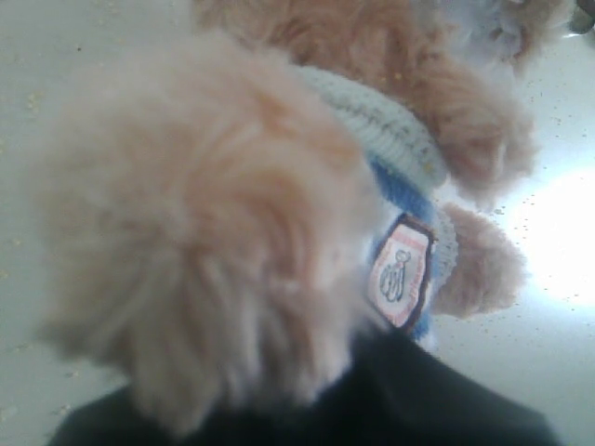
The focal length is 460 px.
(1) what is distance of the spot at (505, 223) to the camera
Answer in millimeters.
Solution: about 373 mm
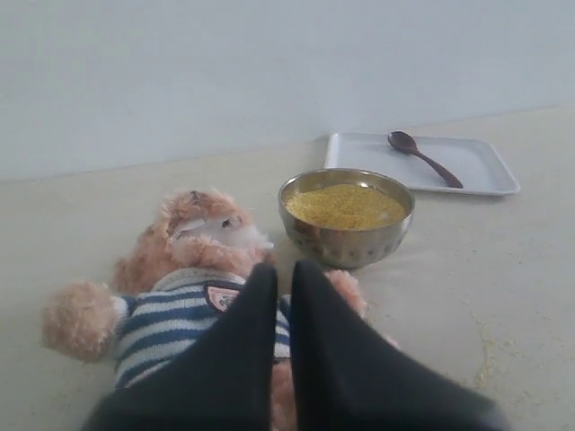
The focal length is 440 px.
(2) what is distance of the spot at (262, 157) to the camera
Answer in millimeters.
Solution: about 705 mm
